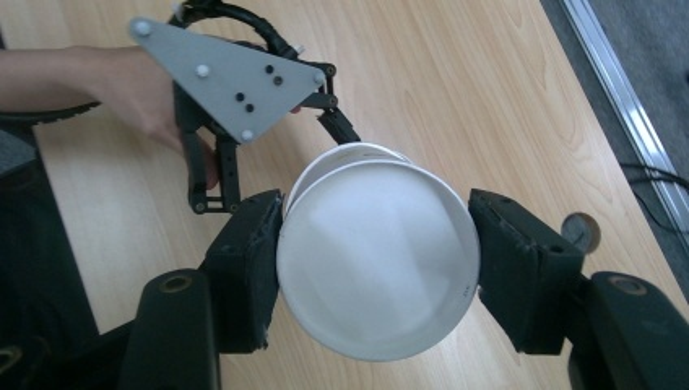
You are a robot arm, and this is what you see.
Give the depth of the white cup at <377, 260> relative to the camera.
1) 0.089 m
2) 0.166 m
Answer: 1)
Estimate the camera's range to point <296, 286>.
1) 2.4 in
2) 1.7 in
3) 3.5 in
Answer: 3)
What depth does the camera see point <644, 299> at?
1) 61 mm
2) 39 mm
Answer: 1)
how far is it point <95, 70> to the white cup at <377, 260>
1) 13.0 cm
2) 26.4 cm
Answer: 2)
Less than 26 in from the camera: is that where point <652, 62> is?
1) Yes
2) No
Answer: 2)
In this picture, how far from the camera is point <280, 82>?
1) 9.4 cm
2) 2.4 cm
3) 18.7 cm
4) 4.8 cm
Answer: 3)
